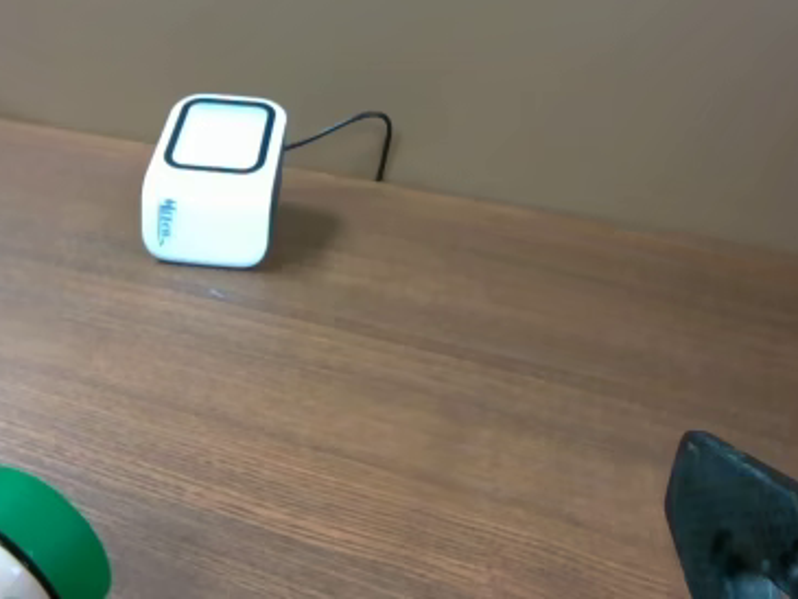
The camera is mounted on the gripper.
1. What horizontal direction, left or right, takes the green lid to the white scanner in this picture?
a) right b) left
a
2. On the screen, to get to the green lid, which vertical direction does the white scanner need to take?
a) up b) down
b
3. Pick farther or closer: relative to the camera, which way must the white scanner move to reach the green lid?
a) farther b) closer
b
